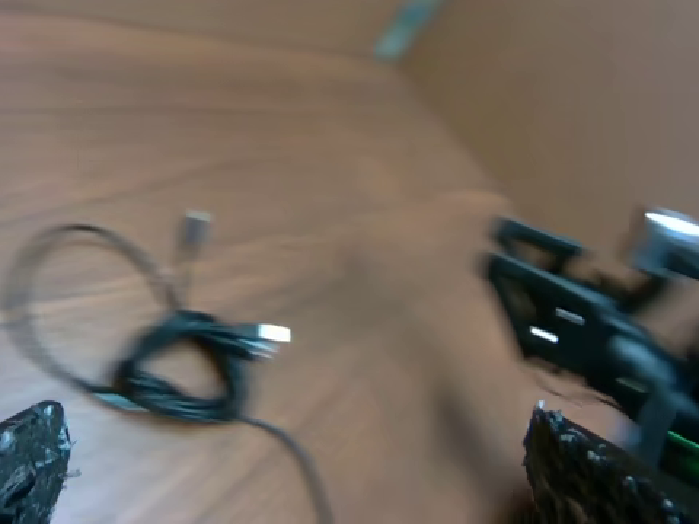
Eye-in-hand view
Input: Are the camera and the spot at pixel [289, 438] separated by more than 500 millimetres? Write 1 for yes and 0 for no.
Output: 0
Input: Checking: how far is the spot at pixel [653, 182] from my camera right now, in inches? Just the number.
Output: 33.3
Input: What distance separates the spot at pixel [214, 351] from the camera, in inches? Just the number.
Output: 15.7
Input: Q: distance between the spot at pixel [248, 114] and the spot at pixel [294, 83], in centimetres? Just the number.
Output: 16.6
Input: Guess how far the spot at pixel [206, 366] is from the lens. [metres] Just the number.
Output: 0.391
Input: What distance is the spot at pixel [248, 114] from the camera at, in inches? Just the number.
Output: 25.3
